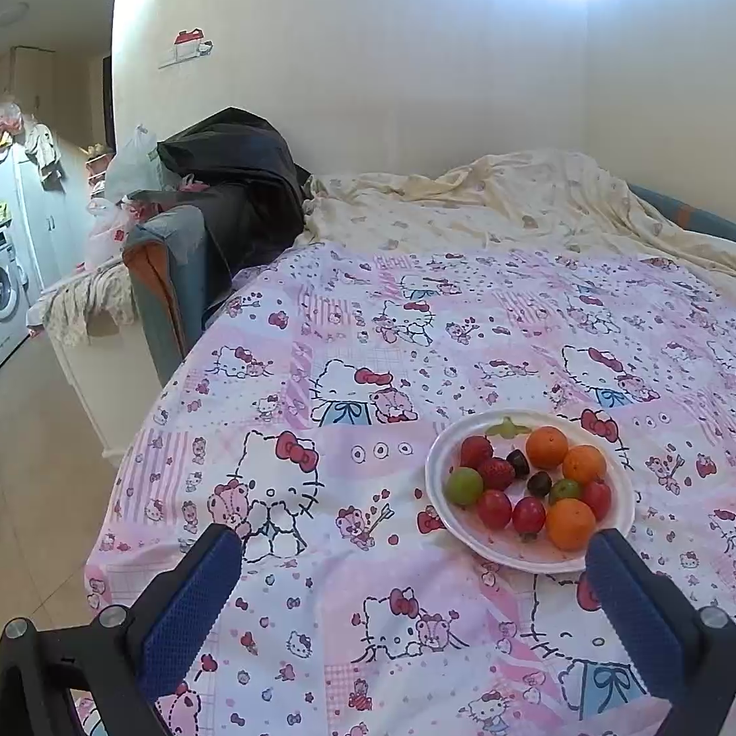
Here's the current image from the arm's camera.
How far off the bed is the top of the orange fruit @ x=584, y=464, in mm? 16 millimetres
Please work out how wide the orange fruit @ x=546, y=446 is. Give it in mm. 42 millimetres
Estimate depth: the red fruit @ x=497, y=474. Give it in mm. 356 millimetres
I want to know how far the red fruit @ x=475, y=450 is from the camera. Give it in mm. 377 millimetres
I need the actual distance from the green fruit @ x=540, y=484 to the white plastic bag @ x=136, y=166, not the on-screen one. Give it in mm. 1198 millimetres
